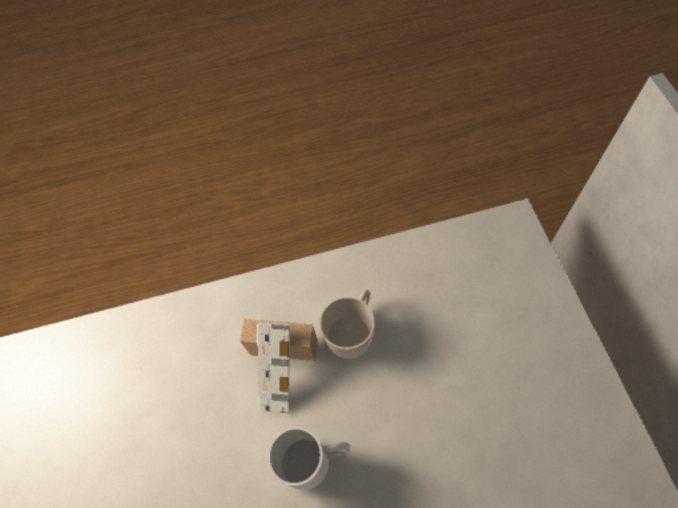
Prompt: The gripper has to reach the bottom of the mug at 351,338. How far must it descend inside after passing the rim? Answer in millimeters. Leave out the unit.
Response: 69

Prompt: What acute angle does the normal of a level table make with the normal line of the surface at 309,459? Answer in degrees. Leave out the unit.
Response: 0

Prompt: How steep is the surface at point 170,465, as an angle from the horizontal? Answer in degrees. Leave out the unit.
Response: 0

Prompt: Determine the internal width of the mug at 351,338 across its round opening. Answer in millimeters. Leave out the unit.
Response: 82

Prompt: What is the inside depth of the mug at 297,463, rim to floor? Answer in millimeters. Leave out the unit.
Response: 98

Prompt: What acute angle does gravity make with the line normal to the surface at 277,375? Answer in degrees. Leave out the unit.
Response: 42

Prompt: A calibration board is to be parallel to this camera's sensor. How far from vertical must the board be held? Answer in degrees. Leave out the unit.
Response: 63

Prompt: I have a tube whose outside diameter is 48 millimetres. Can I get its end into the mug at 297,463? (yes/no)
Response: Yes

